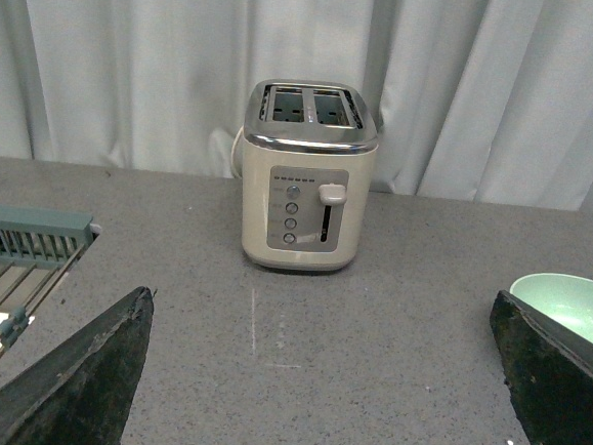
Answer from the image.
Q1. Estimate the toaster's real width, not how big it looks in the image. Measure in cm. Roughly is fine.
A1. 14

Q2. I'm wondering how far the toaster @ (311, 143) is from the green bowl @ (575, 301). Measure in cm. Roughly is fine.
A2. 35

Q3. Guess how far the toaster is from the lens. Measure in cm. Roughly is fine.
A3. 42

